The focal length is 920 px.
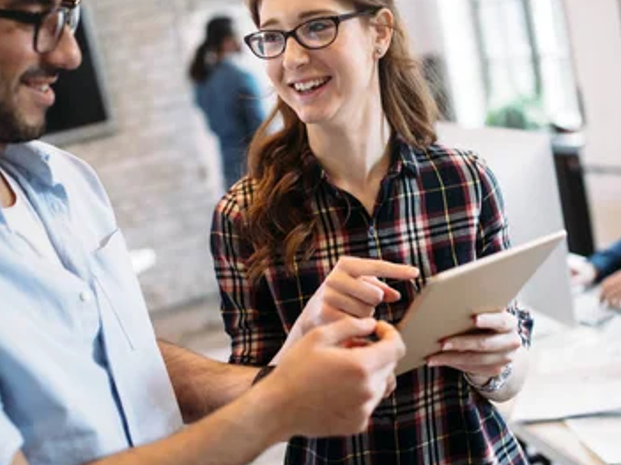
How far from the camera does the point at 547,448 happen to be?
1755 millimetres

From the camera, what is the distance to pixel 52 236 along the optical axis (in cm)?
105

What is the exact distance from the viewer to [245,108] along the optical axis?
5478 millimetres

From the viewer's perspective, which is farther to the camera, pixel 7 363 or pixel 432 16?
pixel 432 16

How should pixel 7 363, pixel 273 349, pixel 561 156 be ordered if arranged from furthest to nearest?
pixel 561 156
pixel 273 349
pixel 7 363

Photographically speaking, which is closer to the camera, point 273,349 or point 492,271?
point 492,271

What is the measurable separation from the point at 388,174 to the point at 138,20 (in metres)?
5.06

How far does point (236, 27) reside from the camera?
603 cm

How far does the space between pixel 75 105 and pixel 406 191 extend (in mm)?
5032

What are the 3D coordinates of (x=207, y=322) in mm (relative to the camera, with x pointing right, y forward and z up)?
(-666, 5948, -586)

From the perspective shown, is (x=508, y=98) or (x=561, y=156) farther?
(x=508, y=98)

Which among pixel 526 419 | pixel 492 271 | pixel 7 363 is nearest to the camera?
pixel 7 363

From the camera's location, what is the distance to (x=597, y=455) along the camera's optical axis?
5.45 feet

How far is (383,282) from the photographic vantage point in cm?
126

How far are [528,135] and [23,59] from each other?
141 centimetres

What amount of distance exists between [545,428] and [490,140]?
67cm

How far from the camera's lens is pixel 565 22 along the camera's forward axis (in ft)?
15.2

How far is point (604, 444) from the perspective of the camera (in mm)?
1689

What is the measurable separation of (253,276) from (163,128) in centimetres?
503

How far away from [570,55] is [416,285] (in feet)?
12.0

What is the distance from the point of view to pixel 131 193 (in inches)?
242

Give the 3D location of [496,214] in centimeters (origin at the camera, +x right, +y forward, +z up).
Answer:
(28, 136, 3)

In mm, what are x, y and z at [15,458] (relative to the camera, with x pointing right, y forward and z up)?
(-262, 814, -201)
